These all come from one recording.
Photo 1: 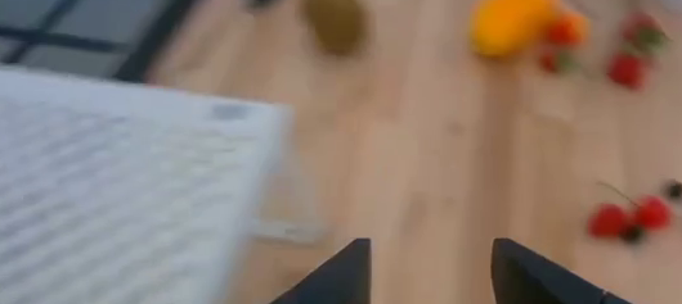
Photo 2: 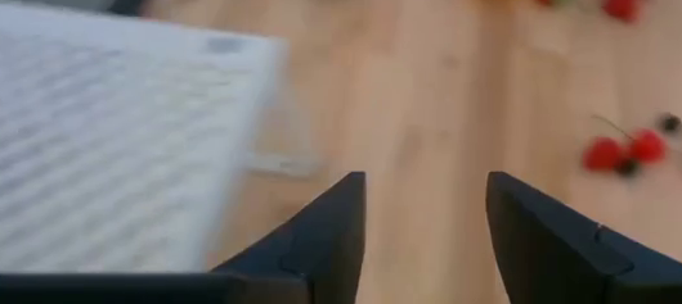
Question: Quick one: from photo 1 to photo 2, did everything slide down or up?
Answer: up

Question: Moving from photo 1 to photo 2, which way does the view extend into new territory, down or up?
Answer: down

